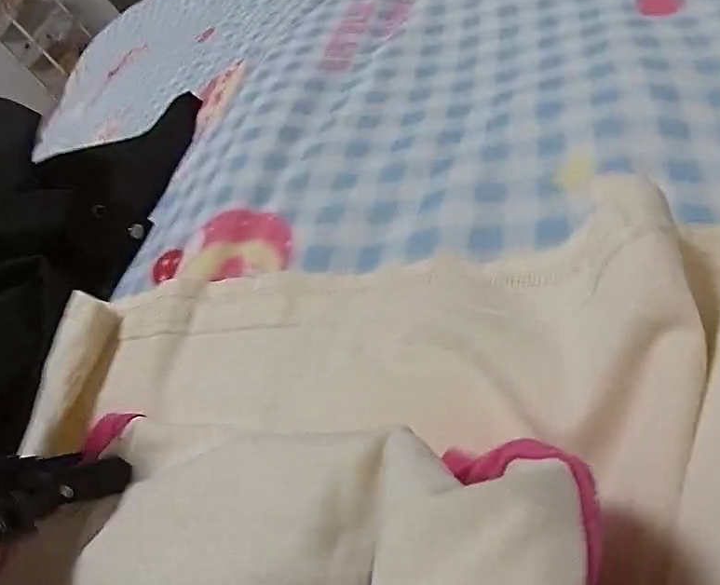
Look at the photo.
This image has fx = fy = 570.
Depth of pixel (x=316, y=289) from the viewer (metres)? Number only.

0.277

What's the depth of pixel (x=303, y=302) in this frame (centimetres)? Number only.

27.6

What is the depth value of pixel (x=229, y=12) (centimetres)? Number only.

86.7

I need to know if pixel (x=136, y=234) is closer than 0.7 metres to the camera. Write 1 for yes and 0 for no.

1

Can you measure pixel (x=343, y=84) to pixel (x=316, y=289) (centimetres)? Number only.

20.1

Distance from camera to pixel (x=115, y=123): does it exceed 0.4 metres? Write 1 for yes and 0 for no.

1

